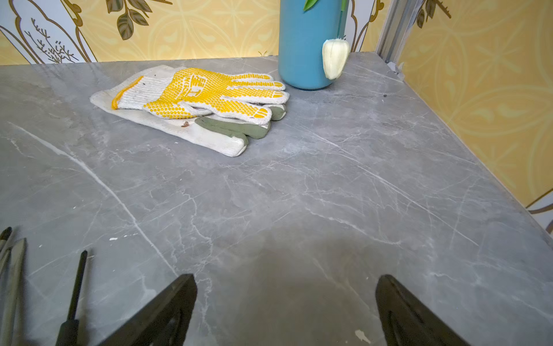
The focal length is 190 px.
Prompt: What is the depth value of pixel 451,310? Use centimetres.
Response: 14.2 centimetres or so.

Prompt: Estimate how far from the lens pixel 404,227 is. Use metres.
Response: The depth is 0.181 metres.

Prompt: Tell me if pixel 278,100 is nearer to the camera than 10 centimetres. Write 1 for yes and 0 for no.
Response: 0

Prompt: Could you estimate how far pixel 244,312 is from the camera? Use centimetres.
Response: Close to 14.0 centimetres.

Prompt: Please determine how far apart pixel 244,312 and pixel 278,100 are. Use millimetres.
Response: Best guess: 225 millimetres.

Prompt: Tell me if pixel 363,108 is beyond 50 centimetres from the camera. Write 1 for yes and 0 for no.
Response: 0

